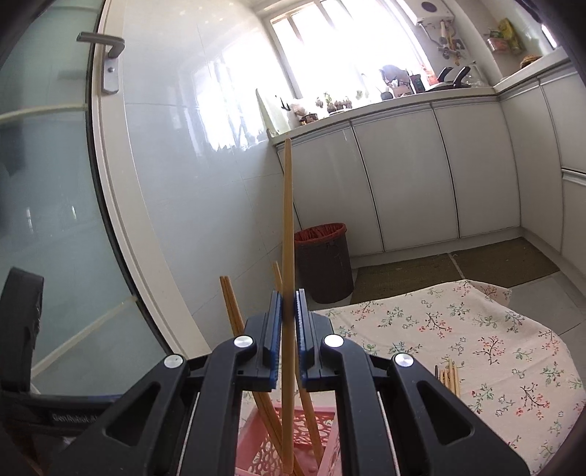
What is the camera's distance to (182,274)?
1.714ft

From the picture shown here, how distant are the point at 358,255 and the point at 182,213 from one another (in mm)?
862

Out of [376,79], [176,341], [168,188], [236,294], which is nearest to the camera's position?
[176,341]

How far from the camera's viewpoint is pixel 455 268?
2.615ft

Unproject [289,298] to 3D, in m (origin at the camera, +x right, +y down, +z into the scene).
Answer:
(0.000, 0.029, 0.115)

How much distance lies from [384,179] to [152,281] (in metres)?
0.955

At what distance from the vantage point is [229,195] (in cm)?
73.2

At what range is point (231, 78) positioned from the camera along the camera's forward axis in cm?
82.1

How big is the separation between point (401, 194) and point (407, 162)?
0.149 metres

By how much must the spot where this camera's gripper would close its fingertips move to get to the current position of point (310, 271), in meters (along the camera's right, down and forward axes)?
(0.090, 0.084, 0.800)

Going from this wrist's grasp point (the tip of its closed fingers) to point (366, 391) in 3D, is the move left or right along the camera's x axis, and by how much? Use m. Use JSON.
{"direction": "right", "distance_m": 0.022}

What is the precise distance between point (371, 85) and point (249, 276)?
153.8 centimetres

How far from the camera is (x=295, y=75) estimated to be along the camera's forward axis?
4.844 ft

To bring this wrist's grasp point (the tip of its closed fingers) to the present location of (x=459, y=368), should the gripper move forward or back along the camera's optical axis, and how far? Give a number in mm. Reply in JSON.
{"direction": "forward", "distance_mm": 64}

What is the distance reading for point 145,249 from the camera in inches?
13.05

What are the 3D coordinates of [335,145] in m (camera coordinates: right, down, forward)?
(0.214, -0.446, 0.958)

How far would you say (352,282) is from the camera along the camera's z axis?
0.982 meters

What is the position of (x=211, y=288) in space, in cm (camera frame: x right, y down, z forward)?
(-21.7, 12.8, 59.7)

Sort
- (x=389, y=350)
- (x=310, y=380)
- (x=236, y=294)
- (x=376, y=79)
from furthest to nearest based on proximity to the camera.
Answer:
(x=376, y=79), (x=236, y=294), (x=389, y=350), (x=310, y=380)

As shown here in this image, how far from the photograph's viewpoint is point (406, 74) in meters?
0.945

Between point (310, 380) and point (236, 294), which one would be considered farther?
point (236, 294)

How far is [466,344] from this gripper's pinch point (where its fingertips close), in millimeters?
286

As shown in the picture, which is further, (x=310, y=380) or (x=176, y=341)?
(x=176, y=341)

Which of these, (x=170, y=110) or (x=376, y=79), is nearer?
(x=170, y=110)

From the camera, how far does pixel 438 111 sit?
0.704 m

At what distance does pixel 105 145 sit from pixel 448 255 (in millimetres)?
1292

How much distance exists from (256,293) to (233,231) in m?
0.230
